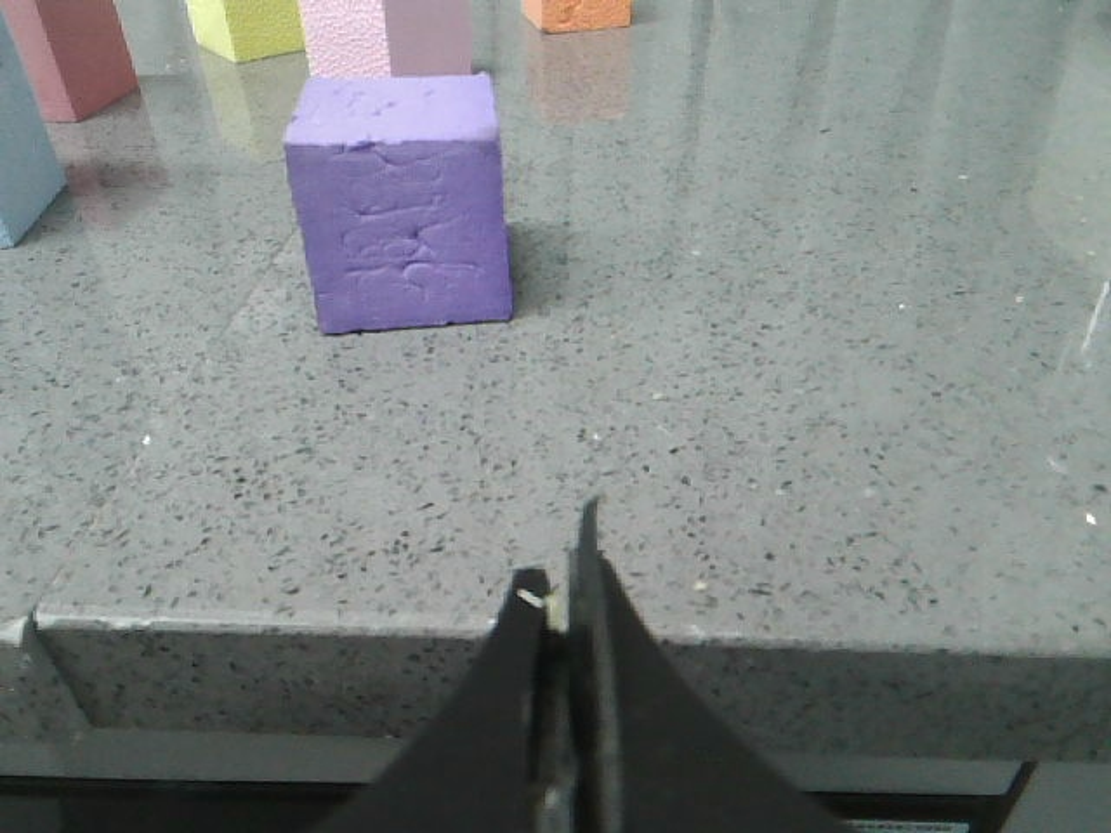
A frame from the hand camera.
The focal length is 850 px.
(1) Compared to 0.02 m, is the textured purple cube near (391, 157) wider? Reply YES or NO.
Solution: YES
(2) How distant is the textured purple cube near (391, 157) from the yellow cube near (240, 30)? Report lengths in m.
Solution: approximately 0.335 m
